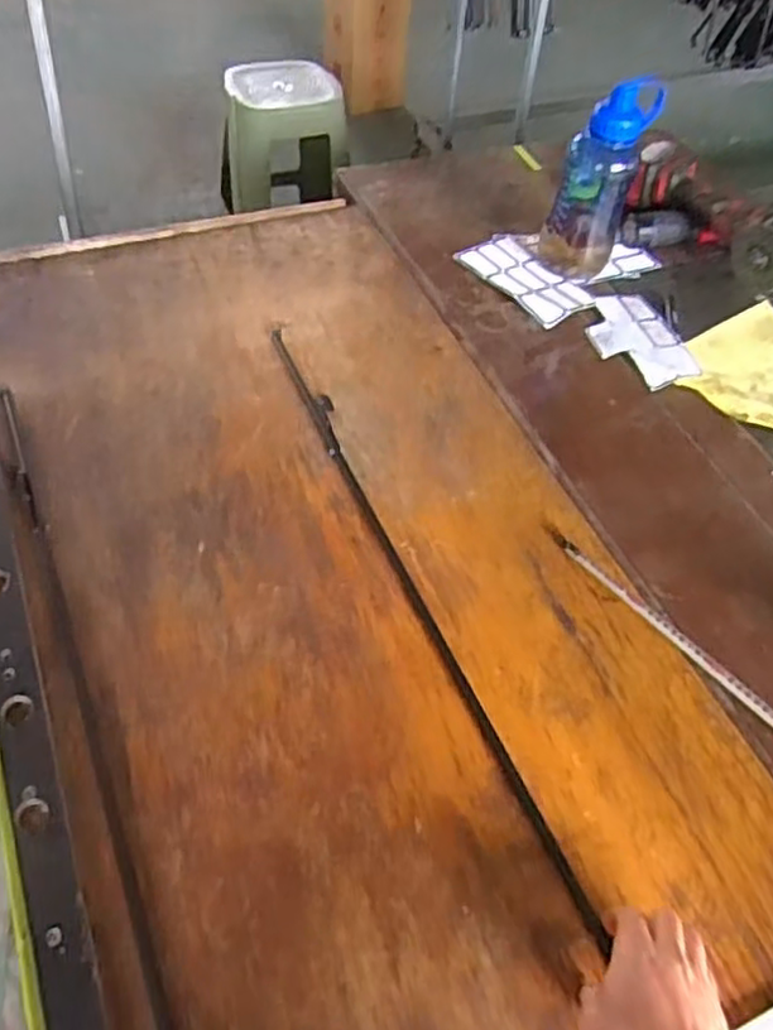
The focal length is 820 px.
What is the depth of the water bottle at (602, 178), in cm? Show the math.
Edge pixels: (637, 77), (566, 276)
Actual size ≈ 30.2 cm
Size in the image = sqrt((637 - 566)^2 + (276 - 77)^2) = 211 px
Distance from the camera = focal length * actual size / size in the image = 820 * 30.2 / 211 = 117.4 cm
